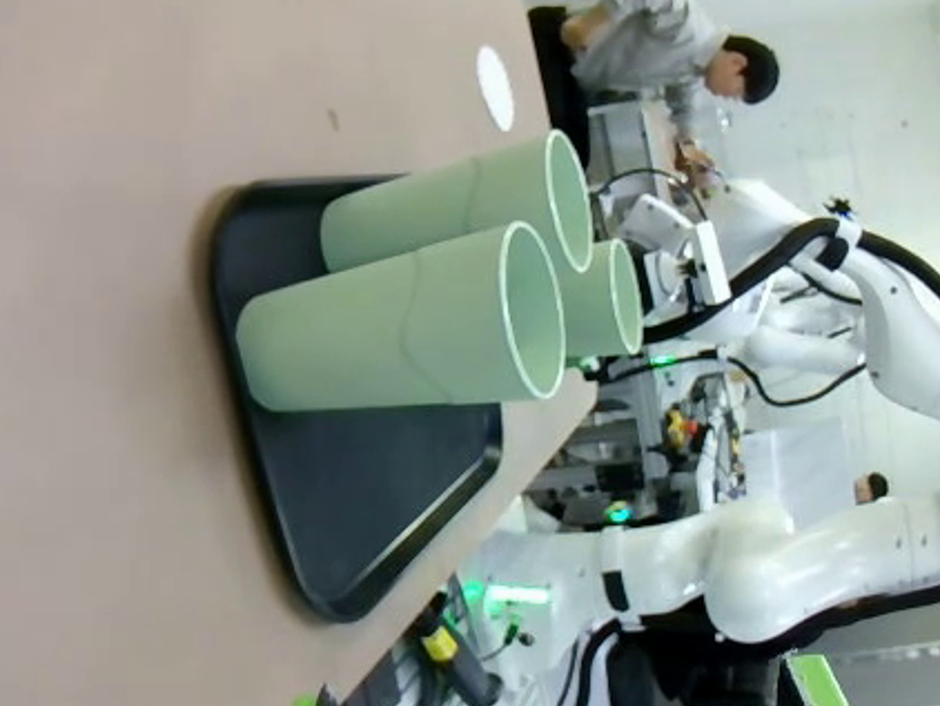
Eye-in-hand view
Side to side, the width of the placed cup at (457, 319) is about 0.071 metres.
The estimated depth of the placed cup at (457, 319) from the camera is 0.355 metres.
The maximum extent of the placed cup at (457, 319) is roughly 0.173 metres.
